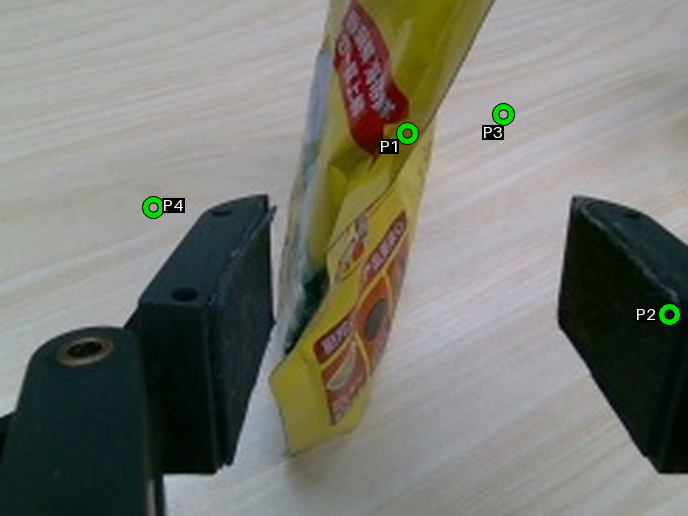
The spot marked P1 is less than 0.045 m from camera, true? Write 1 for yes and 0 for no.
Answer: 0
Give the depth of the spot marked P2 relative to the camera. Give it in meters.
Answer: I'd estimate 0.076 m.
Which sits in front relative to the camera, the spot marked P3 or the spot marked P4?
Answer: It's the spot marked P4.
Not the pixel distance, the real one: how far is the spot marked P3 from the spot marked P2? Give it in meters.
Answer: It's about 0.225 m.
